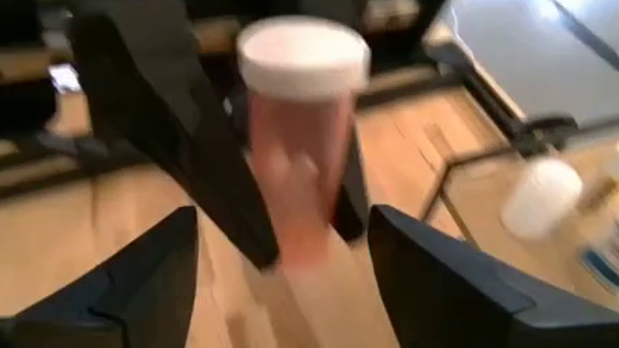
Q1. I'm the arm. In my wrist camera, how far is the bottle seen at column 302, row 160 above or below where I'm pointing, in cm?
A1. Just 1.6 centimeters up.

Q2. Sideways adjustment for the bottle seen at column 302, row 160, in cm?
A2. Maybe 0.2 centimeters right.

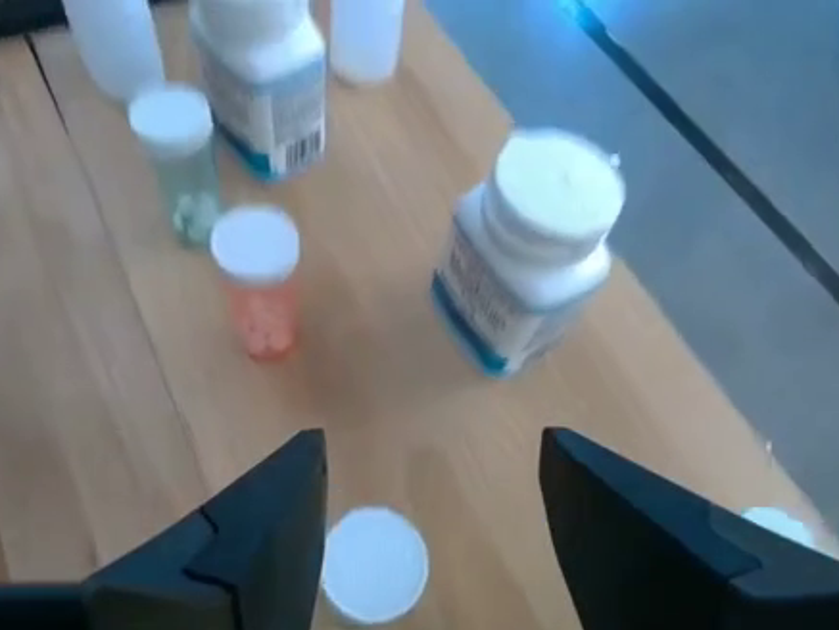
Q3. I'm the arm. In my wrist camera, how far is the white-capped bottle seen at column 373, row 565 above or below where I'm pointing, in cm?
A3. Just 4.6 centimeters down.

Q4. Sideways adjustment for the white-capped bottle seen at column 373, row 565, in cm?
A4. Maybe 1.3 centimeters left.

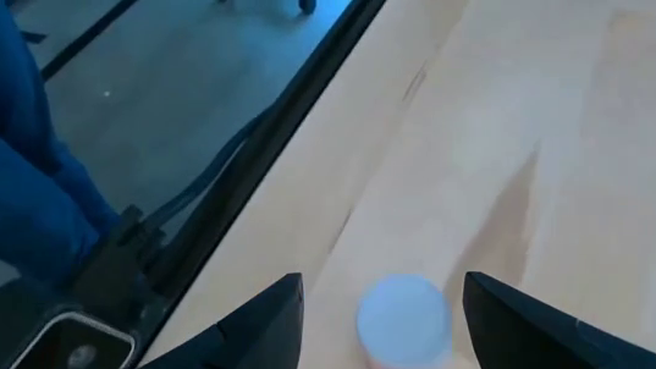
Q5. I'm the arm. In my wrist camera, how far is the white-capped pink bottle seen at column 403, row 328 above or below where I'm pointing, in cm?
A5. Just 0.9 centimeters down.

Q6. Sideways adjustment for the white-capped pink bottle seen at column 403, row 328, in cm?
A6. Maybe 0.3 centimeters right.

